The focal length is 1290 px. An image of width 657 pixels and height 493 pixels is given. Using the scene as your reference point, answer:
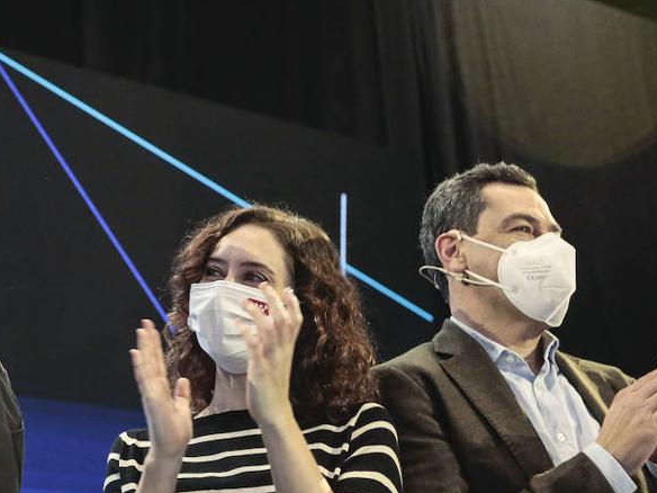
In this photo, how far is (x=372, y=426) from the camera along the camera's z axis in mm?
2244

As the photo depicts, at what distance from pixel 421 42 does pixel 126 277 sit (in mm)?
2264

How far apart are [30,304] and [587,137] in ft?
11.3

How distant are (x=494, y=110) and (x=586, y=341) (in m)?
1.19

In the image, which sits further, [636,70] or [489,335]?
[636,70]

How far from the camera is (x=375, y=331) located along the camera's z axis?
5191 mm

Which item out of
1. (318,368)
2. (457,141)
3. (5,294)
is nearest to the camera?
(318,368)

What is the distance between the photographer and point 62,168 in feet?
14.8

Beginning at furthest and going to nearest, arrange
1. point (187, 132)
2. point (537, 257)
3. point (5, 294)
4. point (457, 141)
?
point (457, 141) → point (187, 132) → point (5, 294) → point (537, 257)

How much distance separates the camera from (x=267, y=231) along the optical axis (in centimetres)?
244

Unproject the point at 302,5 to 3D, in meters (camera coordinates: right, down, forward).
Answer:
(-0.12, -1.09, 5.78)

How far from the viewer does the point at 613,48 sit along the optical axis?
22.9 ft

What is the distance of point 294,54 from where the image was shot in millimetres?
5690

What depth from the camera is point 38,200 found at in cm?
440

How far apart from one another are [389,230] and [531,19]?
5.90 ft

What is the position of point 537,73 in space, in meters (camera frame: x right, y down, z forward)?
(1.05, -0.88, 6.61)

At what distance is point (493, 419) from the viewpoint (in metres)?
2.40

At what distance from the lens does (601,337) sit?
252 inches

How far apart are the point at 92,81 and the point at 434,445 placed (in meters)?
2.81

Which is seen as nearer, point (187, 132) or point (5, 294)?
point (5, 294)

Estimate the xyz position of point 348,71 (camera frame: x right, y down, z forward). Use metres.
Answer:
(0.09, -0.79, 5.84)

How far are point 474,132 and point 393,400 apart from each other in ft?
12.8

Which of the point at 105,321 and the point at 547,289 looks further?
the point at 105,321
